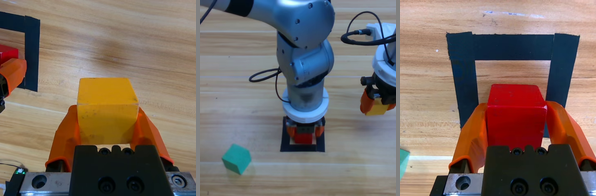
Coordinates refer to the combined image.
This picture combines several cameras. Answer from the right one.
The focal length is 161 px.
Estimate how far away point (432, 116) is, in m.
0.16
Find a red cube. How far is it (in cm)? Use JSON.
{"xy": [516, 114], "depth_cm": 10.6}
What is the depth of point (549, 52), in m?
0.13
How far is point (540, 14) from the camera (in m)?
0.12
